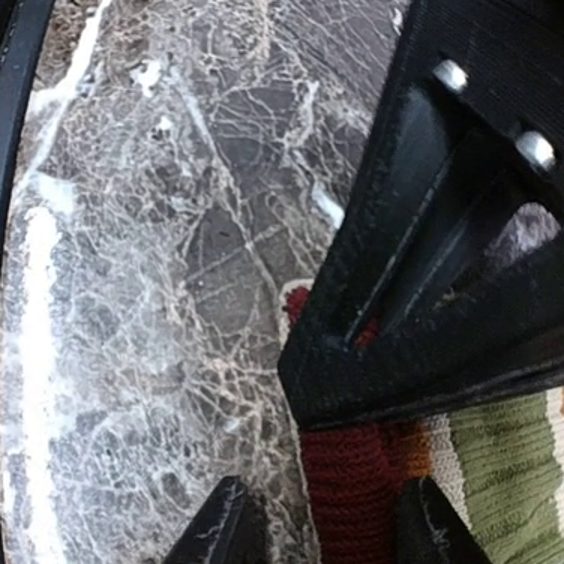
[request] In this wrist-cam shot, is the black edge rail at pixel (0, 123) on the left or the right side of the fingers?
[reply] Looks like left.
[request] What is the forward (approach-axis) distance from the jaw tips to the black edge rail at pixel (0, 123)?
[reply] Still 0.051 metres.
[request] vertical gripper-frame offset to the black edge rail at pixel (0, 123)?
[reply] Estimate: 0.066 metres up.
